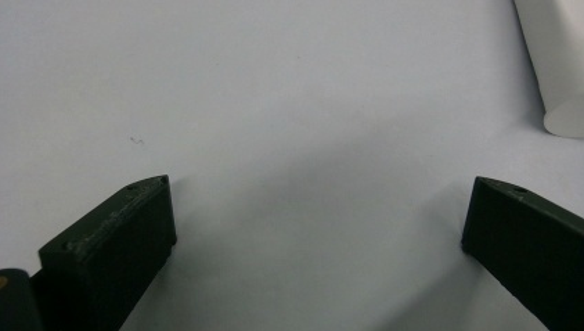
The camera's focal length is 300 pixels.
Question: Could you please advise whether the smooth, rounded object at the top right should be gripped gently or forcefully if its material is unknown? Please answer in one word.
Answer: Gently

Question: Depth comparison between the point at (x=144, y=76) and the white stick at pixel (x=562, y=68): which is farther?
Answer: The point at (x=144, y=76)

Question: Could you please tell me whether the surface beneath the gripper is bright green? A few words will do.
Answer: No, it isn't green.

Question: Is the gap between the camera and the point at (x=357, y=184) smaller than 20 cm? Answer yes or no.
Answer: Yes

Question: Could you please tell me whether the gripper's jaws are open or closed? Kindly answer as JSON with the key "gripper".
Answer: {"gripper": "open"}

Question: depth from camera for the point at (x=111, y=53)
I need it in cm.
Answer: 13.9 cm

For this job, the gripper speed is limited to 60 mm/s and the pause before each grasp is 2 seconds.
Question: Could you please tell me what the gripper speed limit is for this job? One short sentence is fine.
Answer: The gripper speed limit is 60 mm/s.

